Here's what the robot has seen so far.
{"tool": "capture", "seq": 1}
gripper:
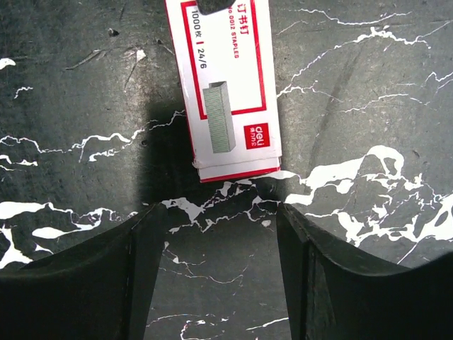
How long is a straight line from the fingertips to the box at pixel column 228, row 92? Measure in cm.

about 5.7 centimeters

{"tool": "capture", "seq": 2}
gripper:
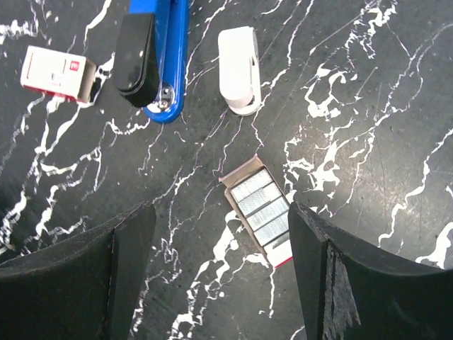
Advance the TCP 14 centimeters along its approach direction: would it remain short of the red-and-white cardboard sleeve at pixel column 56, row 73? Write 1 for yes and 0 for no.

1

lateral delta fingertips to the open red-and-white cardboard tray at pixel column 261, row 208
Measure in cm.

right 2.9 centimeters

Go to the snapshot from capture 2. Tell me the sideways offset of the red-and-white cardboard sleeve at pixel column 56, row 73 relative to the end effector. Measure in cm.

left 15.8 centimeters

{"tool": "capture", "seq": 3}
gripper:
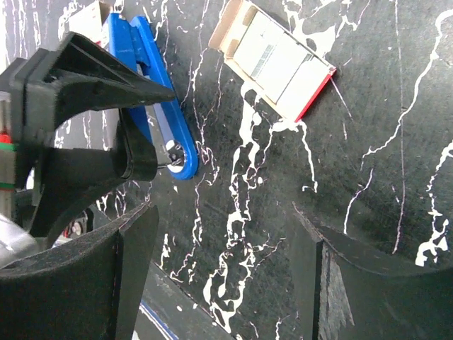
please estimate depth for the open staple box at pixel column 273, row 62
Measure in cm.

about 18.5 centimeters

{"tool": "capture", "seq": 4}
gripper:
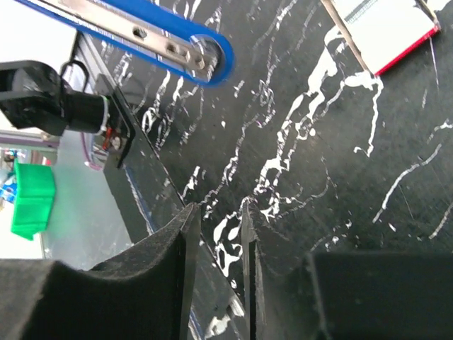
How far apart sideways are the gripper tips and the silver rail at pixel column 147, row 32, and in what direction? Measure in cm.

left 4.2 centimeters

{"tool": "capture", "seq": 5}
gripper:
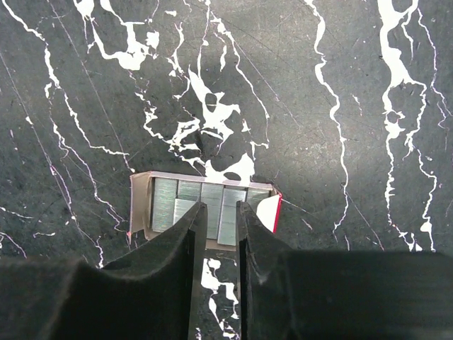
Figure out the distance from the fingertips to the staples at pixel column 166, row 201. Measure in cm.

about 3.8 centimeters

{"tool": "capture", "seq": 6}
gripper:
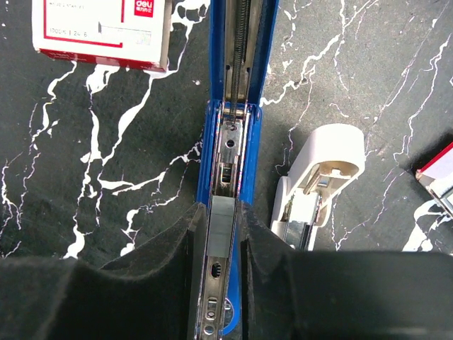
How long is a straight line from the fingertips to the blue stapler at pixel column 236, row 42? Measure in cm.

about 7.5 centimeters

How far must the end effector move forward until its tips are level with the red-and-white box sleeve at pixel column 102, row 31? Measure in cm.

about 7.7 centimeters

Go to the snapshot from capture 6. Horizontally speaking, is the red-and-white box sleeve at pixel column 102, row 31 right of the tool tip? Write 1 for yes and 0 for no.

0

